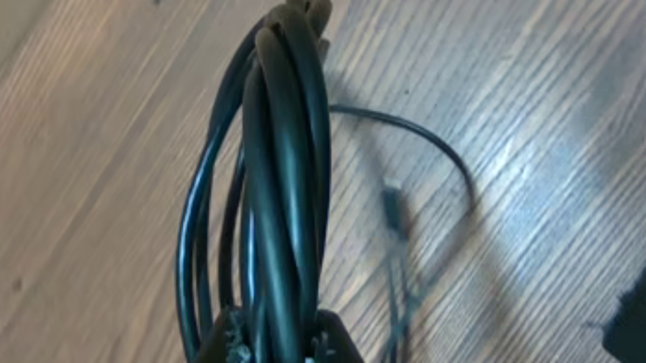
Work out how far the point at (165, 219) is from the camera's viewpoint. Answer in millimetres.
444 millimetres
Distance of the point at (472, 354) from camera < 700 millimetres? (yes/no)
yes
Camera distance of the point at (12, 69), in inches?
20.5 inches
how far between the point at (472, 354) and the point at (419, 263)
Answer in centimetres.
5.9 centimetres
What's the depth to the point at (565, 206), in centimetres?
35.7 centimetres
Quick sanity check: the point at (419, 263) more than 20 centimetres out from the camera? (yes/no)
yes
